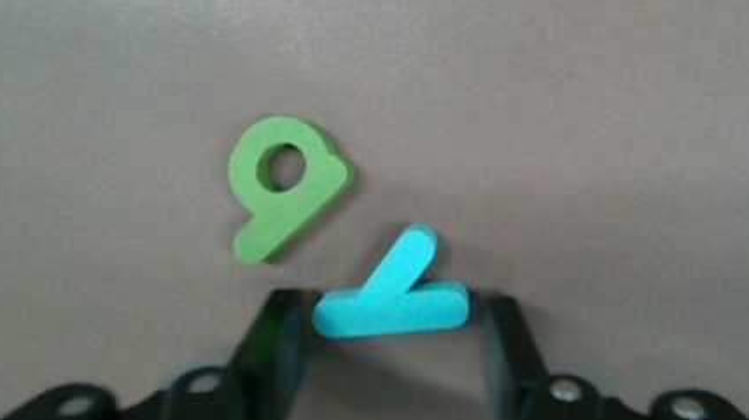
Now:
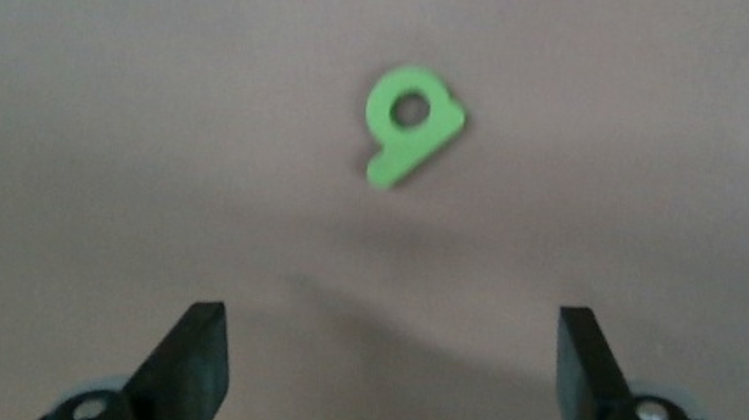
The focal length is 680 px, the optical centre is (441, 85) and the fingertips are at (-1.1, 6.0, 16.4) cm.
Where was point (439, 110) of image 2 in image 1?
[318, 167]
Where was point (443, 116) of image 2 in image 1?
[323, 173]
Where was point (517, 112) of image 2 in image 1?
[416, 164]
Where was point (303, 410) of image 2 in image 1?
out of view
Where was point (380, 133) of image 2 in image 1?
[247, 198]
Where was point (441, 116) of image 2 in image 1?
[321, 173]
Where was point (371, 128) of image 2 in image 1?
[236, 192]
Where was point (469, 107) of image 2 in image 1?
[357, 161]
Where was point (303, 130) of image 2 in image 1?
[157, 198]
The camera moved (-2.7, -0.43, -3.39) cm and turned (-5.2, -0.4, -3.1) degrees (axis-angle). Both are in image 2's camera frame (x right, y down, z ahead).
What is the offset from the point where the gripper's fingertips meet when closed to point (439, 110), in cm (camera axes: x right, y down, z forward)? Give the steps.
Match in image 1: (318, 167)
Lens distortion: small
Corrected for the turn = (318, 167) rotated by (5.2, 0.4, 3.1) degrees = (321, 98)
Parallax in x = 321 - 439 = -118 px
Pixels from centre = 321 - 441 = -120 px
Depth = (focal length * move right - pixels from centre * move ahead) / parallax = (680 * (-2.7) - (-120) * (-3.39)) / (-118) = (-1836 - 406.8) / (-118) = -2242.8 / (-118) = 19.0 cm
Right of the camera = (x - centre x) * depth / focal length = (439 - 441) * 19.0 / 680 = -0.1 cm
Down from the camera = (y - centre y) * depth / focal length = (110 - 85) * 19.0 / 680 = 0.7 cm
Offset = (right, down, depth) - fingertips = (-0.1, 0.7, 19.0) - (-1.1, 6.0, 16.4) = (1.0, -5.3, 2.6) cm
Between the fingers? no
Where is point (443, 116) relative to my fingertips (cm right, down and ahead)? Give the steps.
Match in image 1: (323, 173)
Lens distortion: small
Corrected for the turn = (323, 173) rotated by (5.2, 0.4, 3.1) degrees = (326, 104)
Parallax in x = 326 - 443 = -117 px
Pixels from centre = 326 - 441 = -115 px
Depth = (focal length * move right - pixels from centre * move ahead) / parallax = (680 * (-2.7) - (-115) * (-3.39)) / (-117) = (-1836 - 389.85) / (-117) = -2225.85 / (-117) = 19.0 cm
Right of the camera = (x - centre x) * depth / focal length = (443 - 441) * 19.0 / 680 = 0.1 cm
Down from the camera = (y - centre y) * depth / focal length = (116 - 85) * 19.0 / 680 = 0.9 cm
Offset = (right, down, depth) - fingertips = (0.1, 0.9, 19.0) - (-1.1, 6.0, 16.4) = (1.2, -5.1, 2.6) cm
Between the fingers? no
